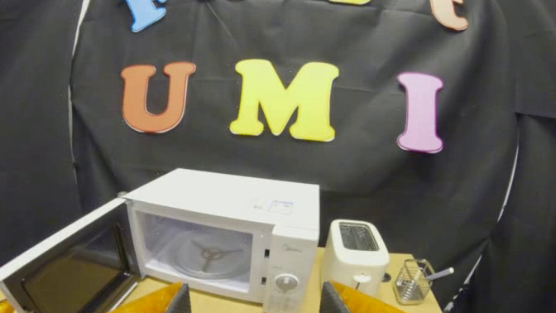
Comparing the spot at pixel <316, 113> and the spot at pixel <193, 306>, the smaller distance from the camera belongs to the spot at pixel <193, 306>.
Along the camera's viewing axis, the spot at pixel <227, 47> is 90 cm out.
Relative to the camera, the spot at pixel <313, 154> sits at a depth of 91 cm.
The depth of the spot at pixel <287, 175> is 93 cm.
The distance from the spot at pixel <316, 113> to the spot at pixel <28, 179> is 110 cm.
